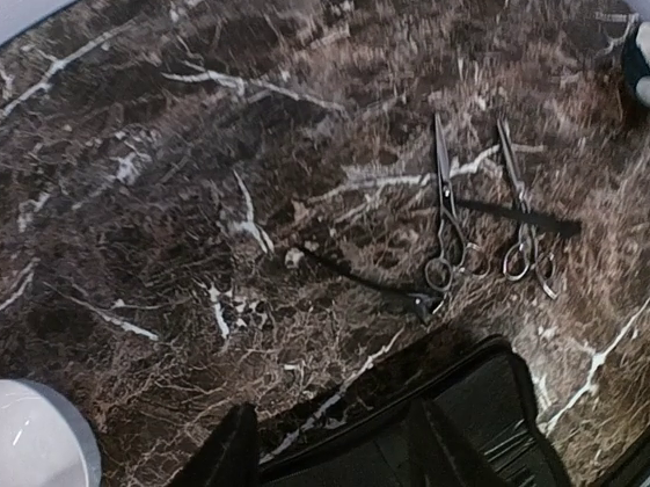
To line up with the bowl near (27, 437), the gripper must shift left.
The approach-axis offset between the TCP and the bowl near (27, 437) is 4.9 centimetres.
